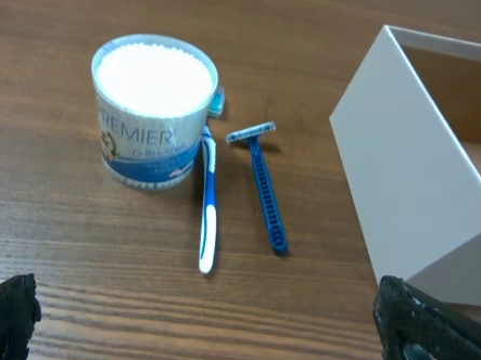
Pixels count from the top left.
What's the left-right and up-down distance between where the gripper is pointing and the round cotton-swab jar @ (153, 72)? (in inches) Digits only. Count right and down as positive.

(-1.4, -1.1)

Do you need to move left to be aligned with the blue razor @ (247, 135)?

no

Along the tool's pointing axis, how far past the tip is the round cotton-swab jar? (in inches) Digits only.

6.2

How far are you from the blue-white toothbrush @ (209, 231)? Measure from the fingertips. (in inches) Digits only.

5.5

Is the blue razor @ (247, 135) still farther away than 5 inches along the line the tool tip is pointing?

yes

